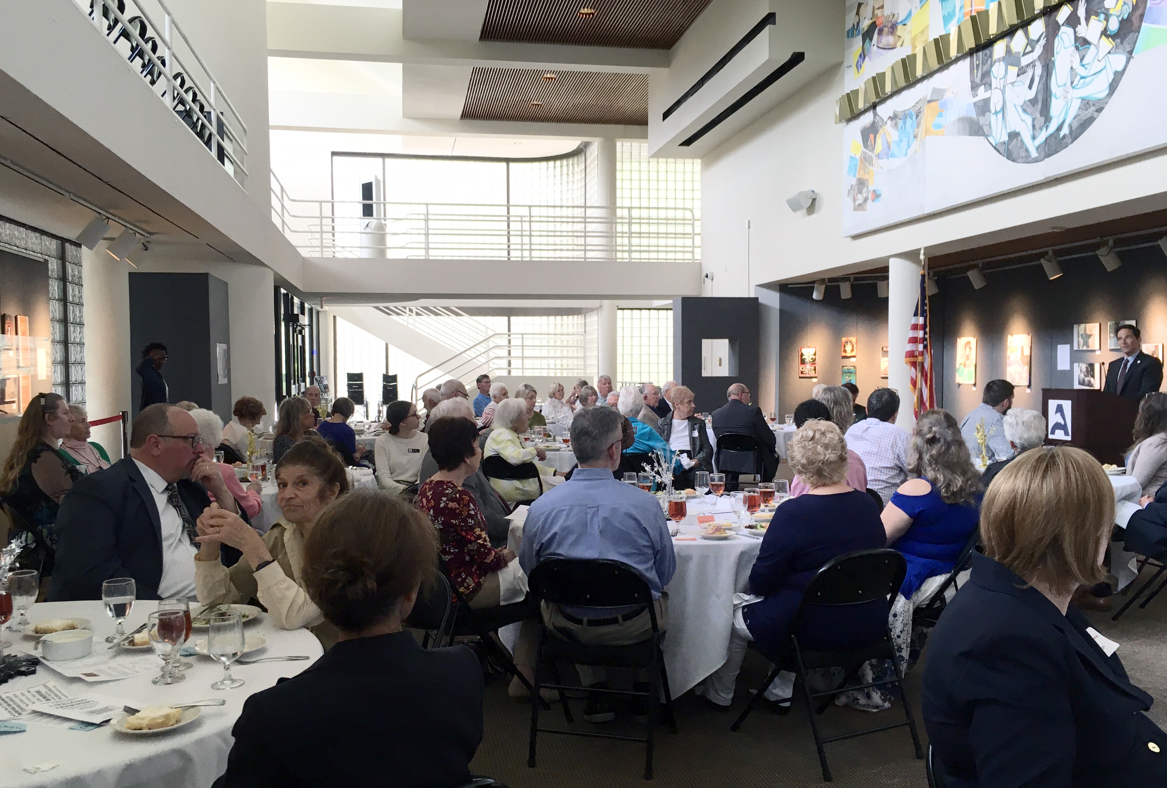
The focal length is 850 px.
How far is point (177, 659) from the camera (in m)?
2.03
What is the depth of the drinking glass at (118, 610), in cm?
220.5
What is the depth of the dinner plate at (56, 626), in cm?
238.3
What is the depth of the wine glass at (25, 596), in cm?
237.9
